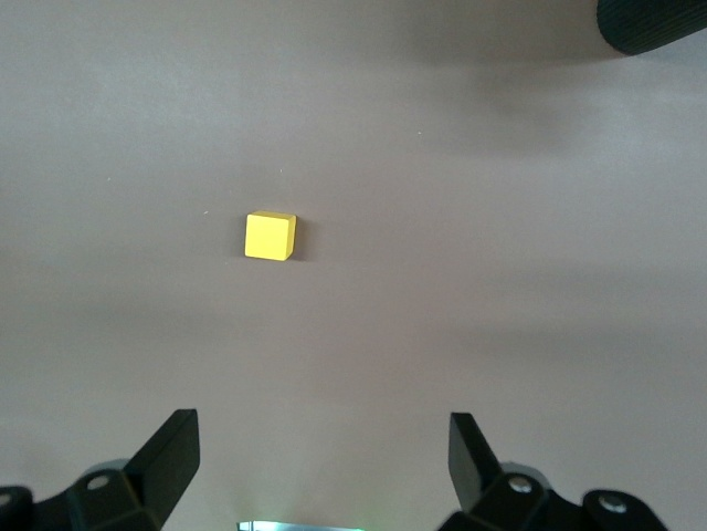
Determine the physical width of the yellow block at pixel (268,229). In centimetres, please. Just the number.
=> 5.3
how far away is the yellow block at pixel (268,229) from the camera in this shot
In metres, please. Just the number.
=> 0.494
